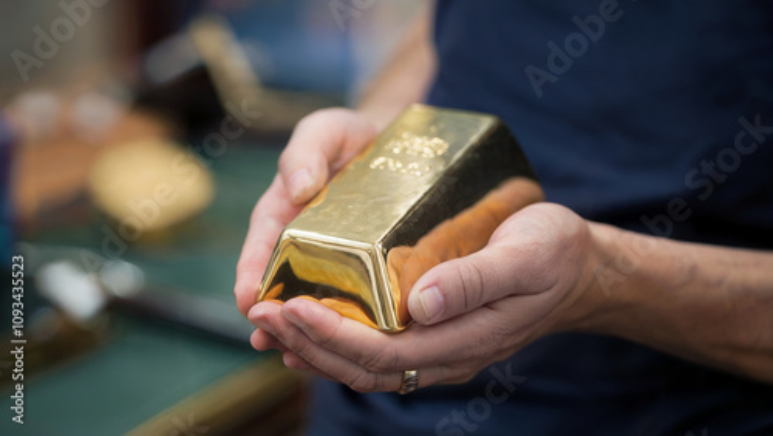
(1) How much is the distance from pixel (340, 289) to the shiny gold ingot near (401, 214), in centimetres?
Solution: 4.8 cm
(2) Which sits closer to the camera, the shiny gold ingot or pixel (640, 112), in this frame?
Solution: The shiny gold ingot
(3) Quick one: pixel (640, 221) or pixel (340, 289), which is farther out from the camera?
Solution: Pixel (640, 221)
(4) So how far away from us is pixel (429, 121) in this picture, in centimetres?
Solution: 58.7 cm
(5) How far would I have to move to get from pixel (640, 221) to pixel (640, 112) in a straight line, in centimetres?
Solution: 6.3 cm
